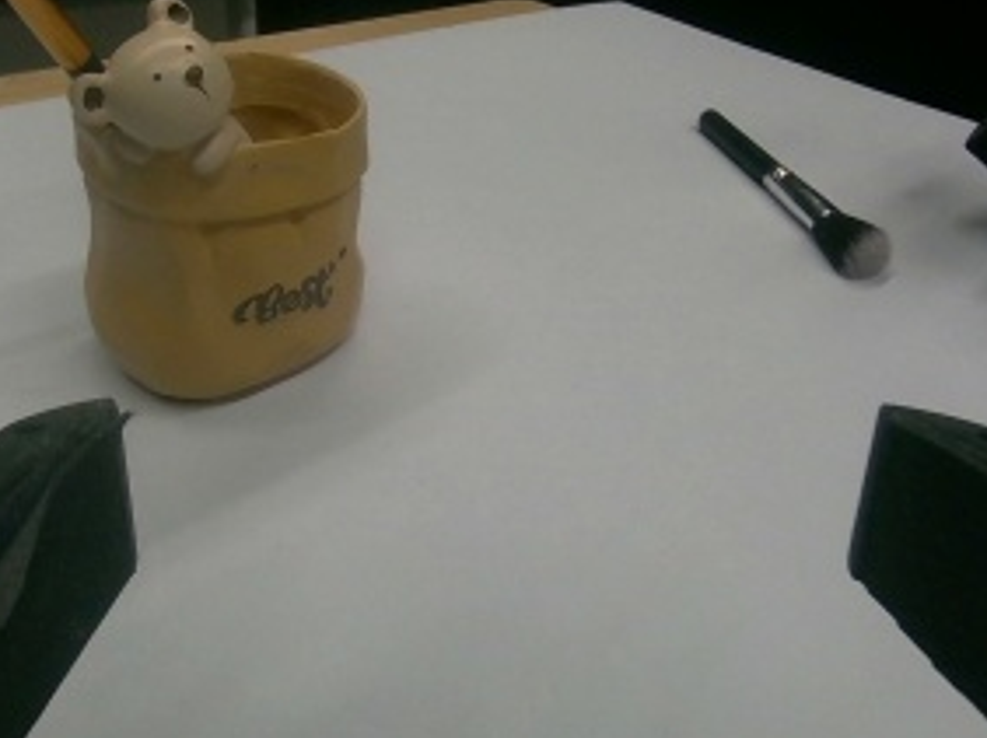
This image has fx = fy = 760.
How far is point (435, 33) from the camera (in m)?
0.514
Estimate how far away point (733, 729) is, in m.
0.165
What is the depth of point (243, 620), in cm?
17.3
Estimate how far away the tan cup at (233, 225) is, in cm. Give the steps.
Physical span ≈ 7.1 cm
Edge pixels: (92, 225), (355, 225)
Span in pixels = 355 - 92 = 263 px
Distance from the camera = focal length * physical span / span in pixels = 760 * 7.1 / 263 = 20.5 cm
